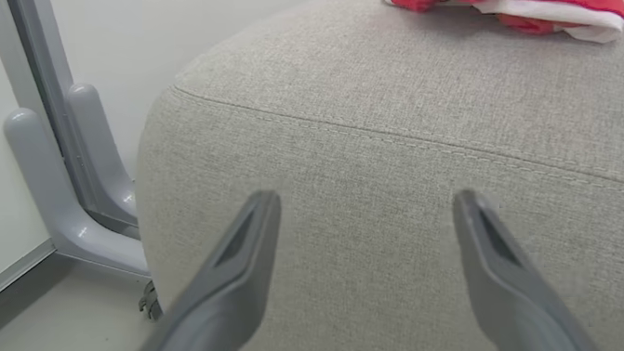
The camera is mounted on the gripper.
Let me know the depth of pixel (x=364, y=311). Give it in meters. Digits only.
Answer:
0.274
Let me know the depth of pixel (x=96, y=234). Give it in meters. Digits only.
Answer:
0.609
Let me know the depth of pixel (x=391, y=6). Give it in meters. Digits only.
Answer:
0.378
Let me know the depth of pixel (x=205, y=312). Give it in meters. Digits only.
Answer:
0.079
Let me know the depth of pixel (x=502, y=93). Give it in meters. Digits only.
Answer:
0.243
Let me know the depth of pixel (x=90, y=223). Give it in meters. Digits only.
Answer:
0.616
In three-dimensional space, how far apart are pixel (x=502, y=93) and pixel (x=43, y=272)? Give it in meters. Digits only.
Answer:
0.647
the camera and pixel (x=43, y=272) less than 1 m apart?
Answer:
Yes.
